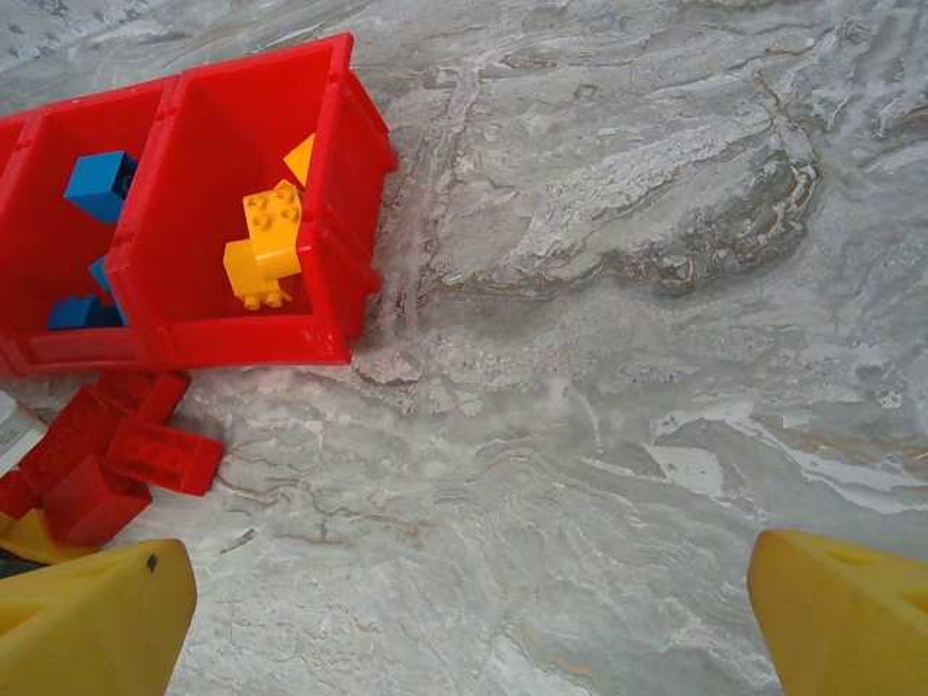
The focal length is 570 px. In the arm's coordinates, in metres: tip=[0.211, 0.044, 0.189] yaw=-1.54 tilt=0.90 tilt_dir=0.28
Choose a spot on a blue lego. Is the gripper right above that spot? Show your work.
Blue lego: pixel (102, 177)
Spot straight below the gripper: (594, 583)
Offset right in the picture ~ -0.275 m
Offset up in the picture ~ 0.244 m
Picture right, in the arm's axes = (cos(yaw), sin(yaw)) = (cos(-1.54), sin(-1.54)) = (0.031, -1.000)
Picture up, in the arm's axes = (-sin(yaw), cos(yaw)) = (1.000, 0.031)
Move = offset right * picture right + offset up * picture up = -0.275 * (0.031, -1.000) + 0.244 * (1.000, 0.031) = (0.235, 0.283) m
New position = tip + move = (0.211, 0.044) + (0.235, 0.283) = (0.446, 0.327) m
Length of the move = sqrt(0.235**2 + 0.283**2) = 0.368 m
Lined up (within 0.02 m)? 0.368 >= 0.02, so no
